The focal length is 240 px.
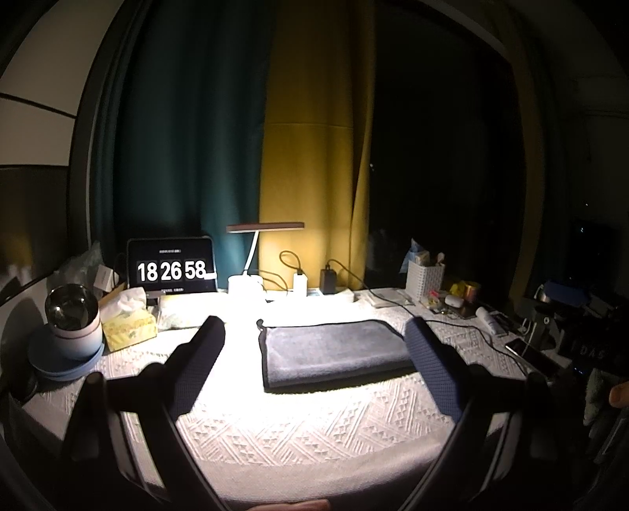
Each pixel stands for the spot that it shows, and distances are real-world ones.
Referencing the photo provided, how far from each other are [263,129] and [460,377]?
26.44 inches

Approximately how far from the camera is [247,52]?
0.500 metres

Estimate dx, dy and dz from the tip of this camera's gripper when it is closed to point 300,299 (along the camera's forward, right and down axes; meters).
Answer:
(0.521, -0.033, 0.090)

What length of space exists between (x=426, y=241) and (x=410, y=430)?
0.680 m

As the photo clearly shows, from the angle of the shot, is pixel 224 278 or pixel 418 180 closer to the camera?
pixel 224 278

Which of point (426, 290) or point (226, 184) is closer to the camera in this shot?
point (226, 184)

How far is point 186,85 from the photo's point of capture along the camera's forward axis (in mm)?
493

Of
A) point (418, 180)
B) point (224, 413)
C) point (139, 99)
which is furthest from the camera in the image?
point (418, 180)

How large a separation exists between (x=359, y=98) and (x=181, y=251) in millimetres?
643

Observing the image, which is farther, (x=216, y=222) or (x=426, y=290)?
(x=426, y=290)

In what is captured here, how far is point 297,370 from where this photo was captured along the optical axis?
367 mm

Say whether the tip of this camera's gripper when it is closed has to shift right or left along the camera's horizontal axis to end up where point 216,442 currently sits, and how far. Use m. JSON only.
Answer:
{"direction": "left", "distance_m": 0.124}

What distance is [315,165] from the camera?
61.2 cm

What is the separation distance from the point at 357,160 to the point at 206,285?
1.747 ft

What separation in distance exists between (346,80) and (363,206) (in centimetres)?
37.2

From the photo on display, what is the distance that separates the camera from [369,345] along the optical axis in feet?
1.533

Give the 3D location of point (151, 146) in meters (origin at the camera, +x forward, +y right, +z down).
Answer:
(0.515, -0.455, -0.301)

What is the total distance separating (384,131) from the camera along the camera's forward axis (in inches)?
26.84

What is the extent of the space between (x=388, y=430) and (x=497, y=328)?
440 millimetres

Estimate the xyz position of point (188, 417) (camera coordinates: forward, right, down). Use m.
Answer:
(0.250, -0.176, 0.232)

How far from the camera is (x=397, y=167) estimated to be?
724mm

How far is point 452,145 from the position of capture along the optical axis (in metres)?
0.766

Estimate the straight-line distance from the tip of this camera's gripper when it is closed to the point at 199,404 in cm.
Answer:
29.7

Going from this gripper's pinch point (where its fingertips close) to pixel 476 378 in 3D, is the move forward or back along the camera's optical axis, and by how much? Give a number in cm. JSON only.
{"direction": "back", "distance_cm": 6.9}

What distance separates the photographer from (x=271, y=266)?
0.700m

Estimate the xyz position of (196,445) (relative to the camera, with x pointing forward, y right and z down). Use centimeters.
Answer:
(20.8, -14.9, 24.5)

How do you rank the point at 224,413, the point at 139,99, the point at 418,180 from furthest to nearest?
the point at 418,180 > the point at 139,99 > the point at 224,413
